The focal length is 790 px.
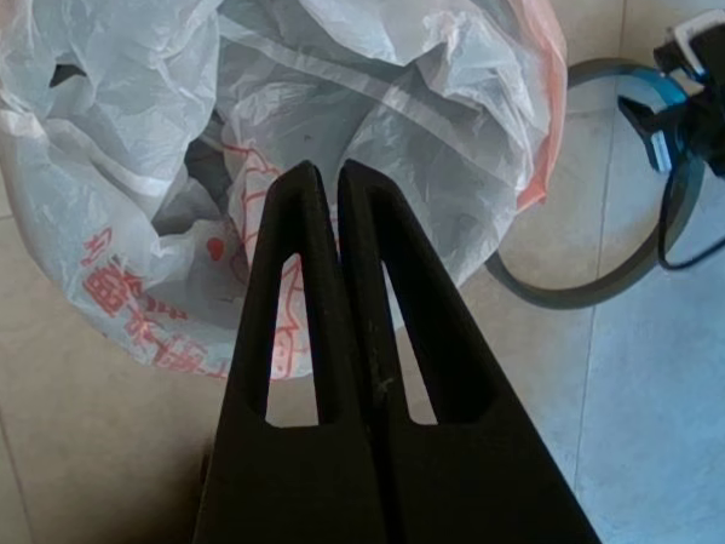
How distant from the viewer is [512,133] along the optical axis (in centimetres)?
38.1

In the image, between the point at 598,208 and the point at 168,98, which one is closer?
the point at 168,98

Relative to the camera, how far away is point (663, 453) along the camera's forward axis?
1.04 meters

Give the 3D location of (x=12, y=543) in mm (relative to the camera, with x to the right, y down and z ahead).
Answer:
(-329, 255, 717)

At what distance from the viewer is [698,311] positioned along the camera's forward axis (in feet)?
3.12

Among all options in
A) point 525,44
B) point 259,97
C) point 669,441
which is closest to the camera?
point 525,44

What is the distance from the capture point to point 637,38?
719mm

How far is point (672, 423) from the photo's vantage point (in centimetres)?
102.1

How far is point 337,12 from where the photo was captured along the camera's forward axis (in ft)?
1.06

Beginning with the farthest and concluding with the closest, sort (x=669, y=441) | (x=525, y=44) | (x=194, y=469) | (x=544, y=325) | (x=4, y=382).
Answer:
(x=669, y=441)
(x=544, y=325)
(x=194, y=469)
(x=4, y=382)
(x=525, y=44)

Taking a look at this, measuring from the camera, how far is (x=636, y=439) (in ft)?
3.30

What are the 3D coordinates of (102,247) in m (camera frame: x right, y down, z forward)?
(-0.119, -0.011, 0.346)

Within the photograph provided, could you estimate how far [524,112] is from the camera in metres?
0.38

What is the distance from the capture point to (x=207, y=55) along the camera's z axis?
0.34 metres

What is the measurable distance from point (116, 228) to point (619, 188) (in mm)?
618

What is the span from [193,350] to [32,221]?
0.336 ft

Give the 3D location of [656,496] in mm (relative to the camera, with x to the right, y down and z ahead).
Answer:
(369, 283, 1071)

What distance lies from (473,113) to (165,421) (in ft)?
1.52

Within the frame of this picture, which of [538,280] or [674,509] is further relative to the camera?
[674,509]

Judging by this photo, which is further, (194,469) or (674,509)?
(674,509)

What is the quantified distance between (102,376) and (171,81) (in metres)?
0.41

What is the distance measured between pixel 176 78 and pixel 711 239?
71.2 centimetres

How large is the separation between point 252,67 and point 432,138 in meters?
0.12
